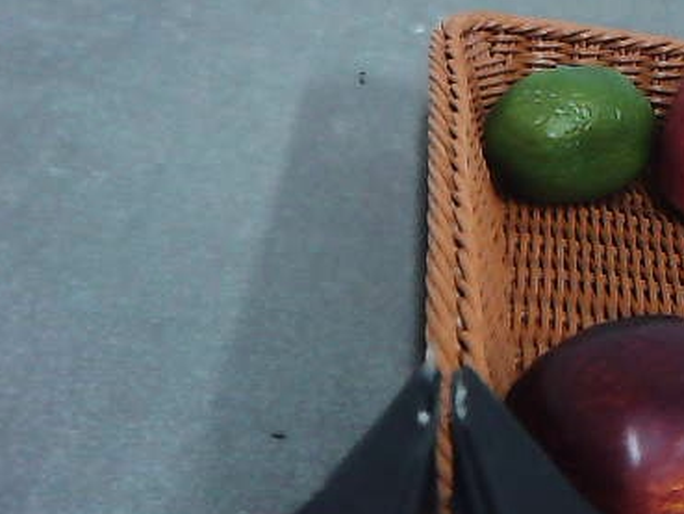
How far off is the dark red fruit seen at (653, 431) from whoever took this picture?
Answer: Its depth is about 7.4 inches.
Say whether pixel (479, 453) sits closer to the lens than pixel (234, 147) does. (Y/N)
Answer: Y
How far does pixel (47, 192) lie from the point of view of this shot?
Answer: That's 13.9 inches.
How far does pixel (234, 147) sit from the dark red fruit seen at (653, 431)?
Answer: Looks like 10.0 inches.
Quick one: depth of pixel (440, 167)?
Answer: Its depth is about 10.8 inches.
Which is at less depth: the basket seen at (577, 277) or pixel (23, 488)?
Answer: Pixel (23, 488) is closer.
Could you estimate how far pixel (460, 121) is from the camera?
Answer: Approximately 11.7 inches.
